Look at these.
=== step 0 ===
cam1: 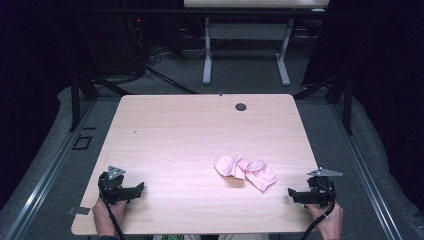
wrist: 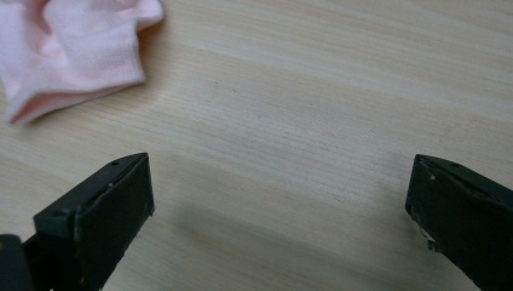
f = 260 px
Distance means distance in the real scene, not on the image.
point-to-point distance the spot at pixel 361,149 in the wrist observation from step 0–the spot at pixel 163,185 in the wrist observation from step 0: 87 mm
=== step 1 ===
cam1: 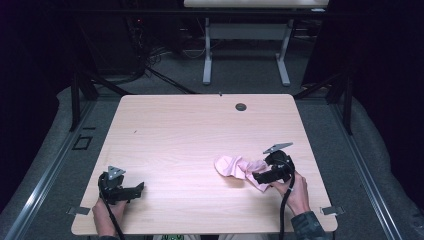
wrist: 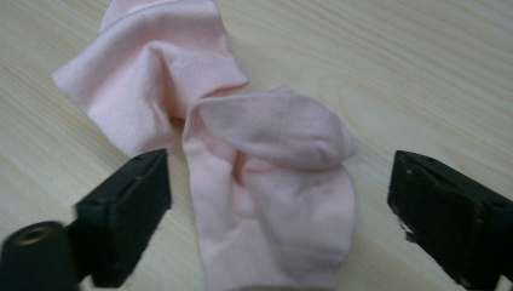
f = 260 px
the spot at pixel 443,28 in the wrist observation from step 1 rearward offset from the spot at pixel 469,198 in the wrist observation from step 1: 115 mm
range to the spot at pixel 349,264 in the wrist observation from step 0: 97 mm
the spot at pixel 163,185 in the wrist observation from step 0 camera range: 113 mm
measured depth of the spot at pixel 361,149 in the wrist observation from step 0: 113 mm
